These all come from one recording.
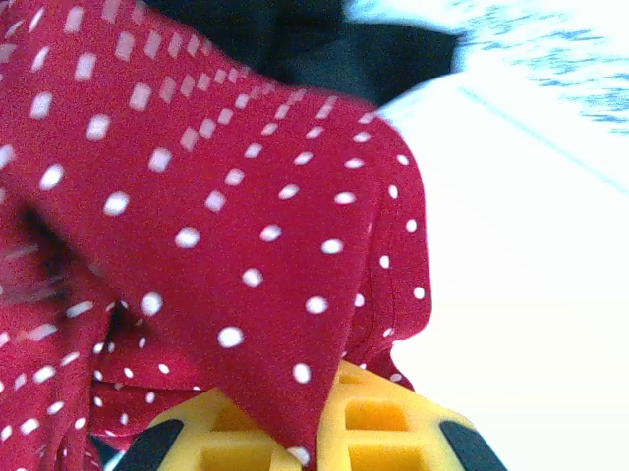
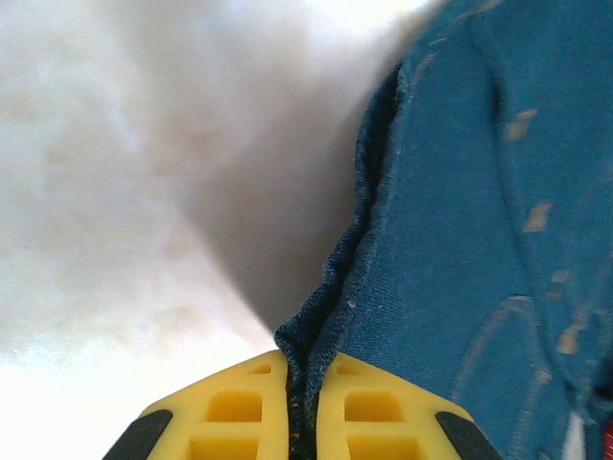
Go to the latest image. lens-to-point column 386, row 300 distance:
18.6 centimeters.
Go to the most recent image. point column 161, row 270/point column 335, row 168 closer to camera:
Point column 161, row 270.
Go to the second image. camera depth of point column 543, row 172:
25.1 centimeters.
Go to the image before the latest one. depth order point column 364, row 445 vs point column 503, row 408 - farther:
Point column 503, row 408.
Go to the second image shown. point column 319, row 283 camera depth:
16.7 centimeters.
